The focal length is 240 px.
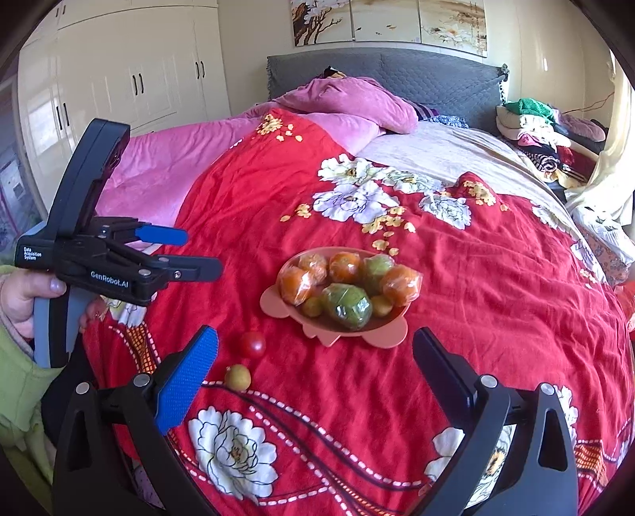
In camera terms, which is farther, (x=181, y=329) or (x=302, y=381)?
(x=181, y=329)

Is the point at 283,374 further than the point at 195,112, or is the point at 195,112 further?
the point at 195,112

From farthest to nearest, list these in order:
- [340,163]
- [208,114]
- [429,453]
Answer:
[208,114] > [340,163] > [429,453]

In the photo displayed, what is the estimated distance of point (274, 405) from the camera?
18.8 cm

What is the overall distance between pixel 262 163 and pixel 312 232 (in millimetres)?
208

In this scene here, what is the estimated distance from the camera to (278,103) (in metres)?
0.95

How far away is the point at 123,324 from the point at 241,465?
0.25 meters

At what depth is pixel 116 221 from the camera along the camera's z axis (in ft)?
0.56

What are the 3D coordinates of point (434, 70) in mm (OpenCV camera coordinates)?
(931, -1482, 1277)

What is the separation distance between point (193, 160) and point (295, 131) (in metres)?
0.24

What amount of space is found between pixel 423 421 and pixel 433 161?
0.74m

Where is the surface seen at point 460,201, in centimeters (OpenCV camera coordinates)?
(28.0, -11.5, 39.5)

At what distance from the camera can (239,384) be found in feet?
0.64

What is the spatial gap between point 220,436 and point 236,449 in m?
0.02

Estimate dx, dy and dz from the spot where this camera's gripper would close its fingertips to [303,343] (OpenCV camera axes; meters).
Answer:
(-0.012, 0.044, 0.104)

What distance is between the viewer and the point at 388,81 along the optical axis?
1.49 metres

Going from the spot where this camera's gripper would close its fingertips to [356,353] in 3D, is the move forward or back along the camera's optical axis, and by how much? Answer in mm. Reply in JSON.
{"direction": "forward", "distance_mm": 90}

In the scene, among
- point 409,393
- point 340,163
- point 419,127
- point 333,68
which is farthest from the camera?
point 333,68

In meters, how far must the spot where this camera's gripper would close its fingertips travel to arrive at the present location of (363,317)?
0.11

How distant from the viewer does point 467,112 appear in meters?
1.34

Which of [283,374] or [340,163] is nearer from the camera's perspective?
[283,374]

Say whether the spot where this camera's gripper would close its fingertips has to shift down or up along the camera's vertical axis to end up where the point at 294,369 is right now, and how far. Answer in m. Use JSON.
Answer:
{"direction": "down", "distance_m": 0.066}

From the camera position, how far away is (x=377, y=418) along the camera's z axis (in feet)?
0.56

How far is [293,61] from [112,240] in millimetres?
2358

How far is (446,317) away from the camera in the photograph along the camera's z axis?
0.766 ft

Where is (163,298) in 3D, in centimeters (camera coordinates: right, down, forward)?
(-20.3, 4.9, 28.0)

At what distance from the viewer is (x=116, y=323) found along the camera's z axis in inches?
10.18
